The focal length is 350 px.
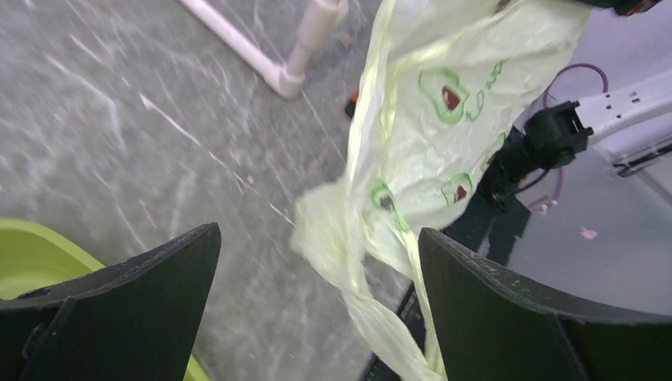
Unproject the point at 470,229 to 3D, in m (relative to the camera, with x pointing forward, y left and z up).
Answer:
(0.556, -0.215, -0.061)

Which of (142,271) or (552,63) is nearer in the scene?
(142,271)

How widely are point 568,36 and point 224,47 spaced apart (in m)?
0.44

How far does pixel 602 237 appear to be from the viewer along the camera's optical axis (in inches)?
26.50

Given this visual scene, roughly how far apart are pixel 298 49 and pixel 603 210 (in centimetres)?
68.5

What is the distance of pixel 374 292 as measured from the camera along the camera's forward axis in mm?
456

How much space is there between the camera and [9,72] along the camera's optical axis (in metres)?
0.40

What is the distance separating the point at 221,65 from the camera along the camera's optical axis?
50.6 cm

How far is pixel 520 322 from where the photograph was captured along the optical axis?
0.230ft

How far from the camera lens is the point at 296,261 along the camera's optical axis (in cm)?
43.4

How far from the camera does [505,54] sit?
290 mm

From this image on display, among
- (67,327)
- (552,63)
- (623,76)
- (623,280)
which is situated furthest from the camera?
(623,76)

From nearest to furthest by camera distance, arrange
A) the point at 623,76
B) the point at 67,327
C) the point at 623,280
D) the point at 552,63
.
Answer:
the point at 67,327 < the point at 552,63 < the point at 623,280 < the point at 623,76

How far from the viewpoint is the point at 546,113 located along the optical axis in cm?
53.1

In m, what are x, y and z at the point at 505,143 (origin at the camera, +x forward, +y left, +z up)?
(0.633, -0.307, 0.084)

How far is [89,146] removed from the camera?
397 mm

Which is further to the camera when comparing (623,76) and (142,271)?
(623,76)

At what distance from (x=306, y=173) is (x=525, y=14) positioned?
30.9cm

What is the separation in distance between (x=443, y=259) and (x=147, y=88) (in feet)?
1.52

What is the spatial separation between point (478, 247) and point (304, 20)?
1.354 feet

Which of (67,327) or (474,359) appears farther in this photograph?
(474,359)

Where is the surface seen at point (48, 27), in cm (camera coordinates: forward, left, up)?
(43.3, 36.1, 20.4)

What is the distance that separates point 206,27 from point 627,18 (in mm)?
742
